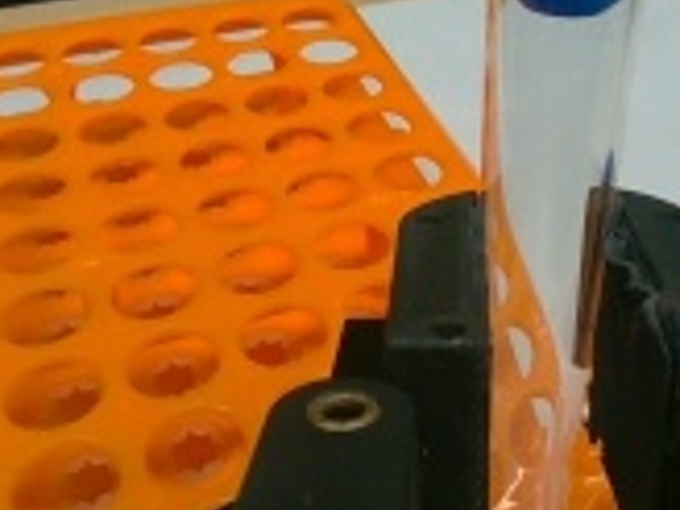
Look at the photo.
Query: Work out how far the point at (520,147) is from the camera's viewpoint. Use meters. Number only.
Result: 0.074
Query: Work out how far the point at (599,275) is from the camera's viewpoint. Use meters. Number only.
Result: 0.083
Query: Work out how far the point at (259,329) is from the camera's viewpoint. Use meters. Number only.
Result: 0.195
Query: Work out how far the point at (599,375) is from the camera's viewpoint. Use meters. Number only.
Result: 0.088
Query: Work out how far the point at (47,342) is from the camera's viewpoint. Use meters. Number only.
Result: 0.194
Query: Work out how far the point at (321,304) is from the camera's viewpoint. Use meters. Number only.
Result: 0.198
